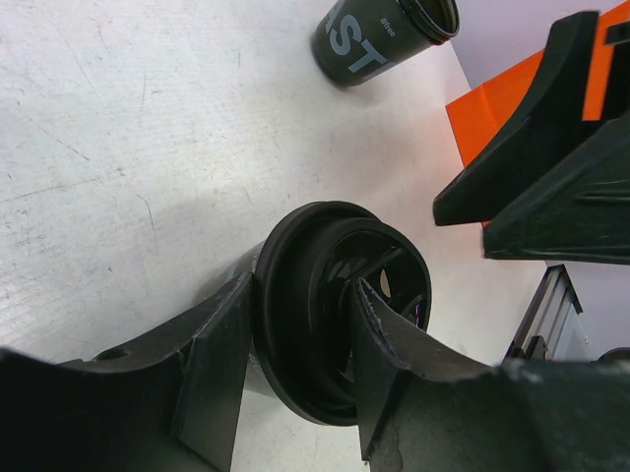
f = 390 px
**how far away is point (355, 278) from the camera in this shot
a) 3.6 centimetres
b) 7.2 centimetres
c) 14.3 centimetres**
c

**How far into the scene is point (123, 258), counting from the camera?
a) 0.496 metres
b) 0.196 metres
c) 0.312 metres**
b

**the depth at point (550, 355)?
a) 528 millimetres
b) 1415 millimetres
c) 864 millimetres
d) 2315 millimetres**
a

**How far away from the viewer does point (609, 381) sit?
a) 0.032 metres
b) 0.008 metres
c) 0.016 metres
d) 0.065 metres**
a

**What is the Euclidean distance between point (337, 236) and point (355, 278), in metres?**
0.017 metres

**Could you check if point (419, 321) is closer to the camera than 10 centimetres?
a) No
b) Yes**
a

